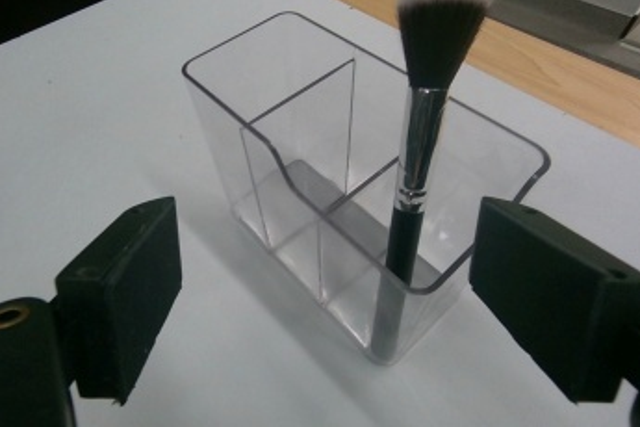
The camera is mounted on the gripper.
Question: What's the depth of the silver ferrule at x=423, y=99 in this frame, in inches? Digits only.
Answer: 5.2

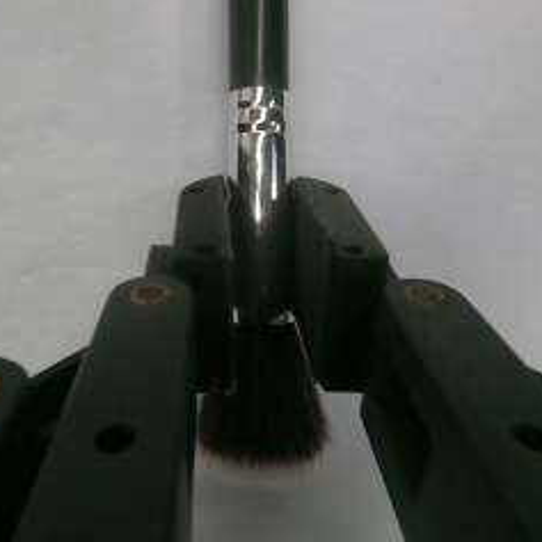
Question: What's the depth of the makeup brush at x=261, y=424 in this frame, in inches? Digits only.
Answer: 3.5

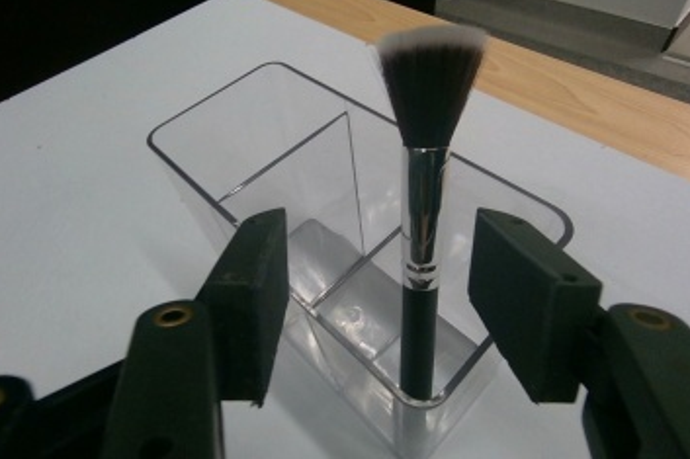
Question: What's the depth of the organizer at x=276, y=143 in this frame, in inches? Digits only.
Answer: 7.5

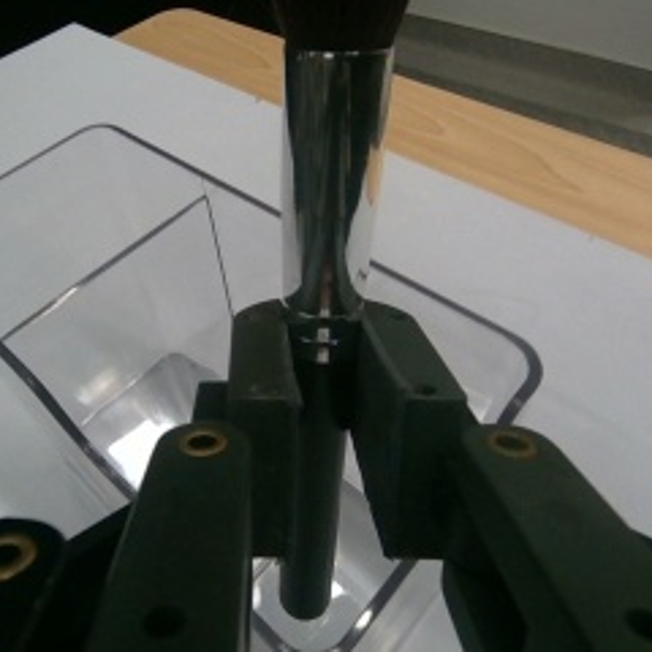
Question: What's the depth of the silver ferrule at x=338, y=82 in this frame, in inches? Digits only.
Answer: 3.0

